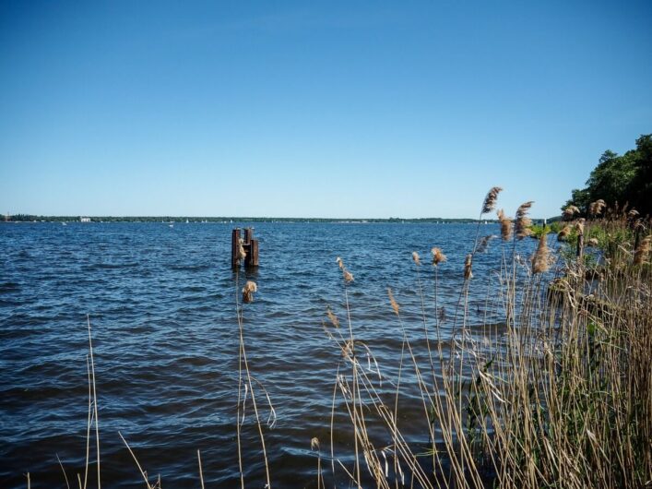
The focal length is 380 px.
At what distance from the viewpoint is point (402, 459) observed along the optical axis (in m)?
4.16

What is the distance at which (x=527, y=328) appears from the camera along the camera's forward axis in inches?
118

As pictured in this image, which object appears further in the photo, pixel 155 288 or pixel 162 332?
pixel 155 288

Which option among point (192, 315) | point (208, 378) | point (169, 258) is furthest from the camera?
point (169, 258)

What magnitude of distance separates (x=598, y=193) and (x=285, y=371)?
5204cm

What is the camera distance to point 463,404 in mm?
5242

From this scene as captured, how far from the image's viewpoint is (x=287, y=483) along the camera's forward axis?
3.83 meters

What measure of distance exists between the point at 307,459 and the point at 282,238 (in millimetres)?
61010

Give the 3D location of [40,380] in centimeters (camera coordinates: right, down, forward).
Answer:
(-470, 224, 619)

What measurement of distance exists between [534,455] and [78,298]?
1403 cm

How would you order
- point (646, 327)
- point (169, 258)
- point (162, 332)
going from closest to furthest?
point (646, 327) → point (162, 332) → point (169, 258)

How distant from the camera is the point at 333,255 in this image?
33031 mm

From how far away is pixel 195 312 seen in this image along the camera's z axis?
11.4 m

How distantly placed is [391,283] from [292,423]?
12228mm

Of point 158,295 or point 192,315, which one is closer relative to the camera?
point 192,315

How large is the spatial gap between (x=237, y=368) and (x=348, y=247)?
1431 inches

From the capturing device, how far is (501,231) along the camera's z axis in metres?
2.70

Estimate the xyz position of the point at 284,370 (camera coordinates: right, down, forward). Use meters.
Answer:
(-0.75, 2.27, 6.79)

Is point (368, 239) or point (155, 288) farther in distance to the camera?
point (368, 239)

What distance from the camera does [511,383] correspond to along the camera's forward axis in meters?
3.02

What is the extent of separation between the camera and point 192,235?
234 feet

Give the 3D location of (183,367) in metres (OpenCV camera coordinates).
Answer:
(-2.59, 2.25, 6.87)

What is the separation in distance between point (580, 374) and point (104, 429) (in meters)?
5.52
